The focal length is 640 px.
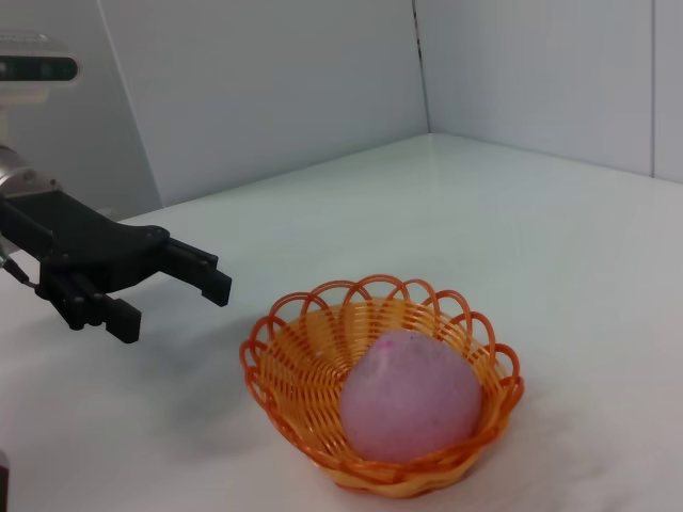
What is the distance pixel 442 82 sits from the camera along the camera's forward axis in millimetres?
884

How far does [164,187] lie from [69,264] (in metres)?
0.478

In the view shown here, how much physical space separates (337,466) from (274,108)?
2.168 feet

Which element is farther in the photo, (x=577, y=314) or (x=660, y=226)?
(x=660, y=226)

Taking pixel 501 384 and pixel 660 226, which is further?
pixel 660 226

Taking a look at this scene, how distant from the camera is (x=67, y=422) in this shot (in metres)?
0.397

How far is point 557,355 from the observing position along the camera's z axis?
37.0 centimetres

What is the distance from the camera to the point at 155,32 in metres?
0.774

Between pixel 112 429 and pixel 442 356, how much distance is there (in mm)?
210

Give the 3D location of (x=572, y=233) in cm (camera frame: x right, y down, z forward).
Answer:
(18.0, -2.0, 52.2)

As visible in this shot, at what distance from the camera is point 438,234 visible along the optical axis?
572 millimetres

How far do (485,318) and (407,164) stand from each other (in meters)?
0.492

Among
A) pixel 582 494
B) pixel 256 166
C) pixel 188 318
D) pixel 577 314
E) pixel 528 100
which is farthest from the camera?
pixel 256 166

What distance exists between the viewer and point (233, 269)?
0.582 metres

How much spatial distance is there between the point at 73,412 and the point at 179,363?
0.233 feet

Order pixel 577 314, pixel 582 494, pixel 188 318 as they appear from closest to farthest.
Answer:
1. pixel 582 494
2. pixel 577 314
3. pixel 188 318

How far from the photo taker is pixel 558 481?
0.930ft

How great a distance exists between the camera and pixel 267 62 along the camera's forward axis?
32.79 inches

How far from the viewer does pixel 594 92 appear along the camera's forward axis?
25.17 inches

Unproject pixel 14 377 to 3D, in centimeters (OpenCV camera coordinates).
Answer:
(-23.8, 8.5, 46.5)

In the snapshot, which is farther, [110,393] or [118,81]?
[118,81]

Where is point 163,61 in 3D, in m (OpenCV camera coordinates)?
(-0.223, -0.238, 0.787)

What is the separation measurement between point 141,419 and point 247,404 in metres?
0.065
